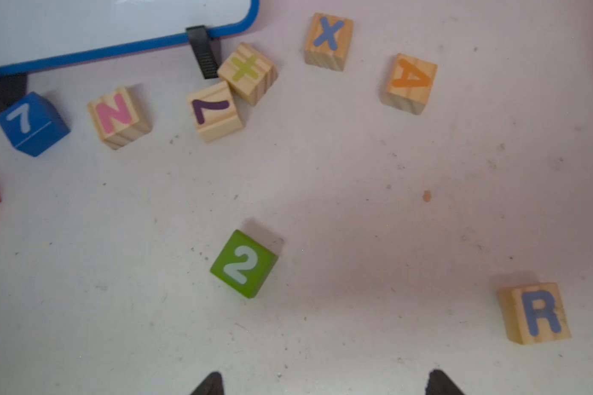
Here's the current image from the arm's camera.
**Question:** To bring the green cube located at (244, 262) horizontally closer to the blue cube located at (33, 125), is moving it rightward in the image the wrong way?
**Answer:** yes

**Question:** Between the green cube located at (244, 262) and the block located at (534, 314), which has the larger pixel column number, counting from the image's left edge: the block located at (534, 314) or the green cube located at (244, 262)?
**Answer:** the block

**Question:** To remove the block located at (534, 314) from the shot by discarding one half, right or left, which half goes?
**Answer:** right

**Question:** Measuring distance in pixels from the image's bottom edge, which of the block located at (534, 314) or the blue cube located at (33, 125) is closer?
**Answer:** the block

